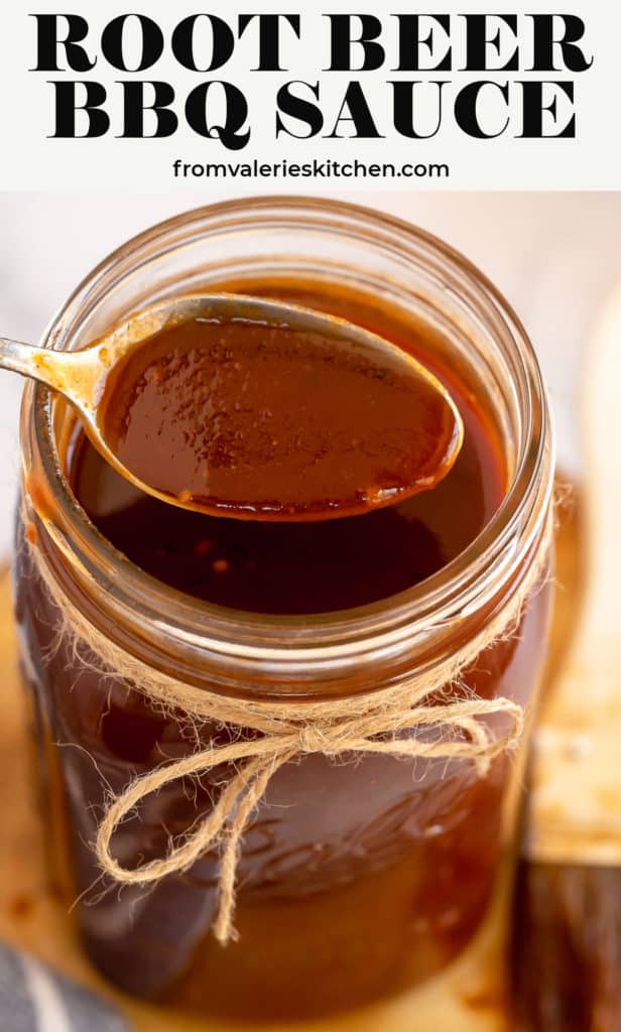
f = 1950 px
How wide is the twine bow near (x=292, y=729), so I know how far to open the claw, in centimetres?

7.0 cm

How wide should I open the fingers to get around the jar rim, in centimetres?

8.3 cm

